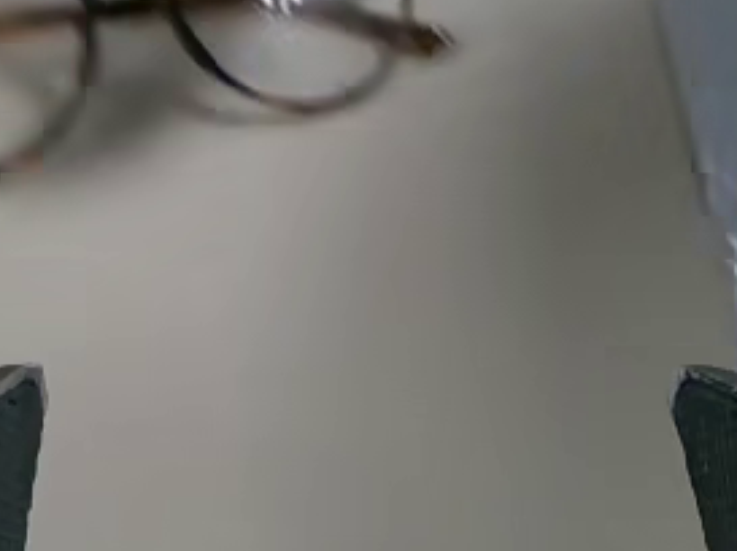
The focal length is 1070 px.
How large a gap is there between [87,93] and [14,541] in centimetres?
13.3

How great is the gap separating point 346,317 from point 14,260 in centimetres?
5.8

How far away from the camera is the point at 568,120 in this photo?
0.705 feet

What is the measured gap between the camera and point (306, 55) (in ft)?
0.724

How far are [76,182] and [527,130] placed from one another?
0.087 m

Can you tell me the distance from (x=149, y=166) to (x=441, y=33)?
0.071 m

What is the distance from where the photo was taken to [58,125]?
0.660 ft

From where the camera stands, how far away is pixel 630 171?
20.7cm

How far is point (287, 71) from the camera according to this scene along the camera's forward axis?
216 mm

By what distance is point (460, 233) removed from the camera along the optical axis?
0.192 metres

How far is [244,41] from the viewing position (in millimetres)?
221

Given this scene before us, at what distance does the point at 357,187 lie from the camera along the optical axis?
197 millimetres

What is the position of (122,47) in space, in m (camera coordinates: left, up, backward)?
(0.051, 0.047, -0.217)

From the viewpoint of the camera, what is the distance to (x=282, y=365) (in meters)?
0.169

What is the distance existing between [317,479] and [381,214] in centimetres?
5.6

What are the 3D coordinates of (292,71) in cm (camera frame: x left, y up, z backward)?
(1.6, 4.1, -21.7)

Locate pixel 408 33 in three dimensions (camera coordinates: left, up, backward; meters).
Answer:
(-0.008, 0.051, -0.228)
